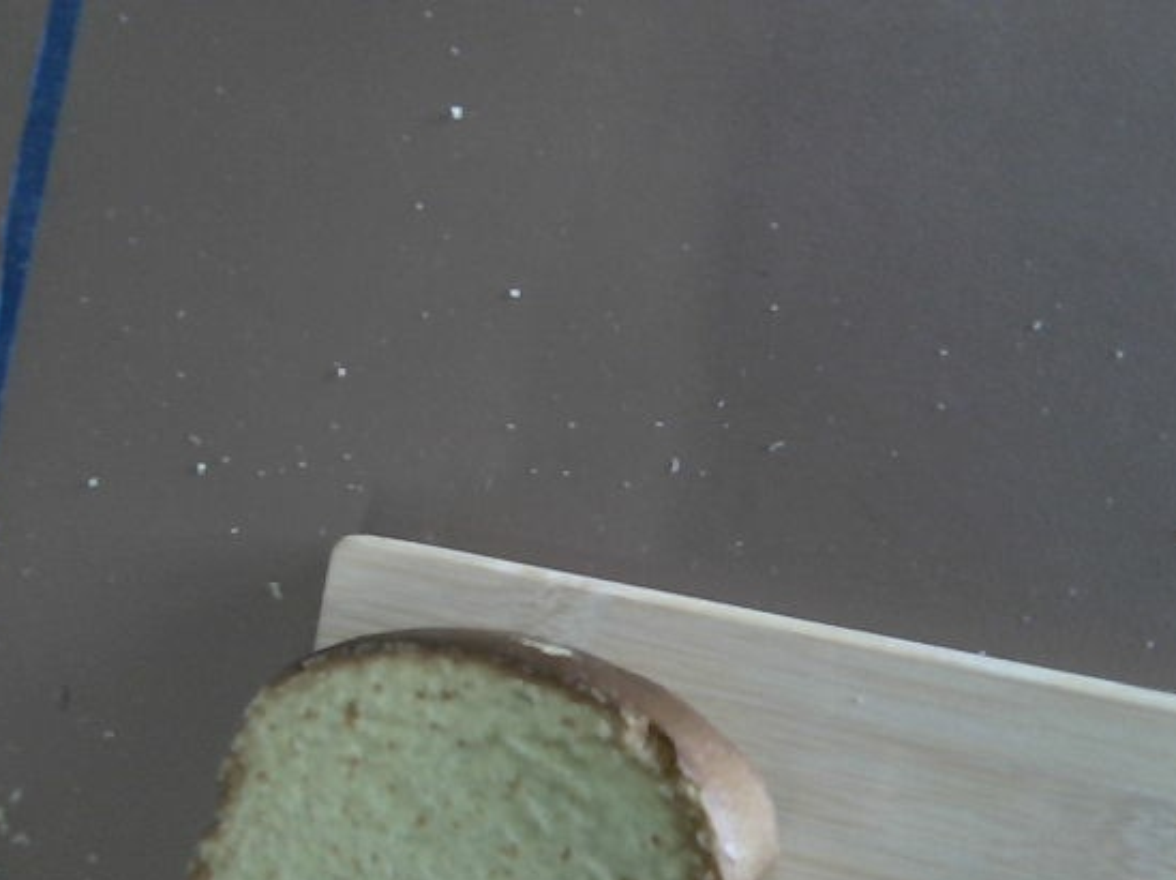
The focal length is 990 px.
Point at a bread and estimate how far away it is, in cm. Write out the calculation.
Position in the image: (478, 829)
Edges: (215, 828), (774, 828)
Span in the image = 774 - 215 = 559 px
True span ≈ 9.8 cm
Distance = focal length * true span / span in the image = 990 * 9.8 / 559 = 17.4 cm
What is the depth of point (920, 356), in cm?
19.7
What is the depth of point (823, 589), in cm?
19.9
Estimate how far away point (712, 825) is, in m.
0.147
